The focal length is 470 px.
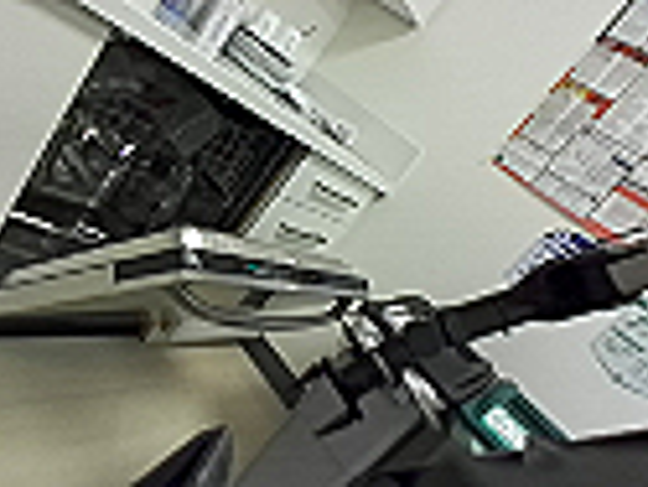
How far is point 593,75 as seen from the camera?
1.433 m

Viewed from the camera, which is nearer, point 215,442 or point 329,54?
point 215,442

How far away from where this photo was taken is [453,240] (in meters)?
1.573

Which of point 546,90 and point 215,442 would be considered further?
point 546,90

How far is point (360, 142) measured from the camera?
1.783 metres

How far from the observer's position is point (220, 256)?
68.3 cm

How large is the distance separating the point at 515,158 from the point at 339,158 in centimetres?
59.0

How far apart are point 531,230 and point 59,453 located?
4.559 feet

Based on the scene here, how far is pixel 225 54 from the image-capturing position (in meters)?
1.445

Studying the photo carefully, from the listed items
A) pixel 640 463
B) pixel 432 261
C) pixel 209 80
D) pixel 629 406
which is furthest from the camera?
pixel 432 261

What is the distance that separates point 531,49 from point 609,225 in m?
0.613

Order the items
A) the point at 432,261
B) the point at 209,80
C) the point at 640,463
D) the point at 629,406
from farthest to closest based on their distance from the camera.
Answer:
the point at 432,261 → the point at 629,406 → the point at 209,80 → the point at 640,463

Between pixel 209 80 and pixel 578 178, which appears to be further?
pixel 578 178

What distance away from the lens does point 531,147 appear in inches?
58.77

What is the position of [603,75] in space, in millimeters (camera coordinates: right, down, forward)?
(817, -494, 1420)

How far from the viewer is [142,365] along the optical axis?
4.680 feet

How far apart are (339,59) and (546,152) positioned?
88.7 cm

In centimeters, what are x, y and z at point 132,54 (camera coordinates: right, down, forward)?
(-30.9, -30.5, 74.3)

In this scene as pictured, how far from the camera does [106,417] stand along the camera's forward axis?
118.4 centimetres

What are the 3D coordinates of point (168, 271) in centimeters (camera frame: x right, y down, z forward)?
(-21.3, 3.9, 63.5)

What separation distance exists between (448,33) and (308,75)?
568 mm

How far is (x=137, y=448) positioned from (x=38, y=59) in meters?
0.939

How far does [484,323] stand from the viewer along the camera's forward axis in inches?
31.24
